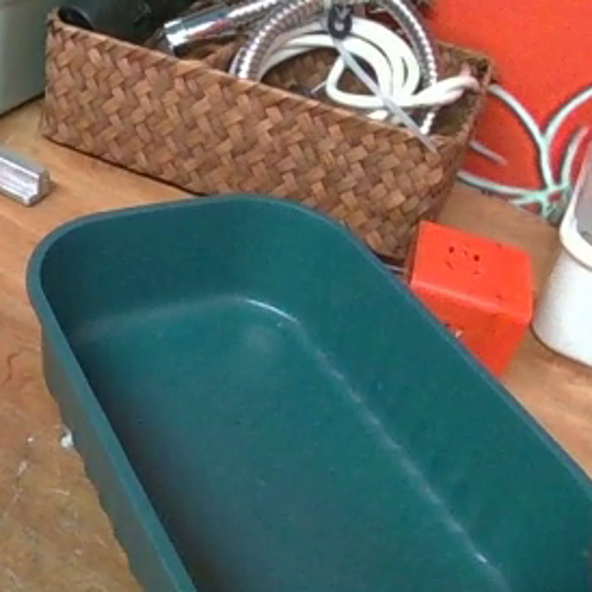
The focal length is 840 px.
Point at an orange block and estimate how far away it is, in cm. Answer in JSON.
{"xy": [472, 279], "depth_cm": 41.0}
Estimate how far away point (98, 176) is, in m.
0.538
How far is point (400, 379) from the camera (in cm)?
38.4
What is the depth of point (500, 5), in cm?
58.5
